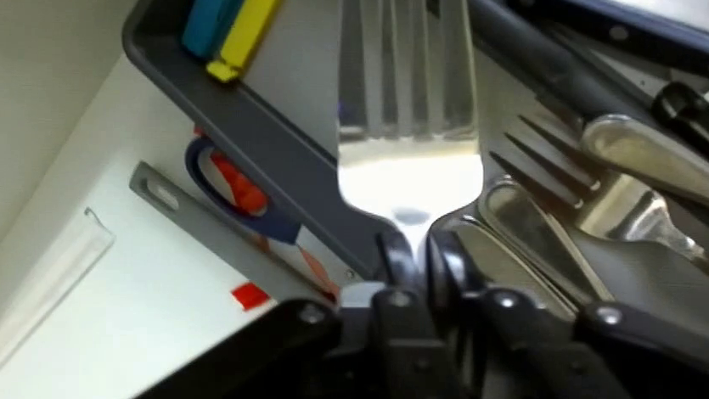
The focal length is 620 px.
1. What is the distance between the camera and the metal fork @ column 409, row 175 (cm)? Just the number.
17
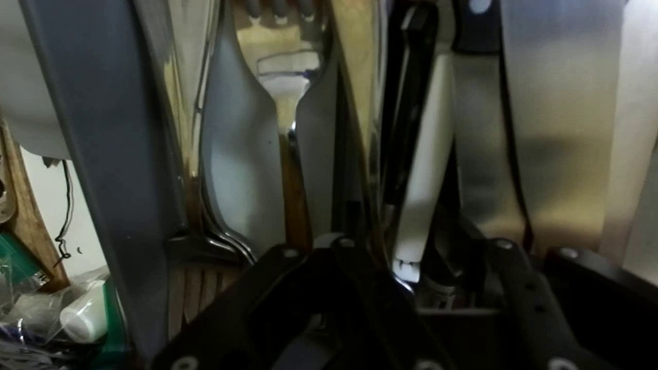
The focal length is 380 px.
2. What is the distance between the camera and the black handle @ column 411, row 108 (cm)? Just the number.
16
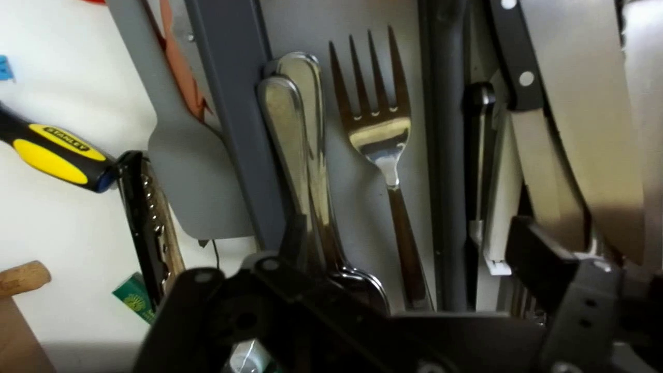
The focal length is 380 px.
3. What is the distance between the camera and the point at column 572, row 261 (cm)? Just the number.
12
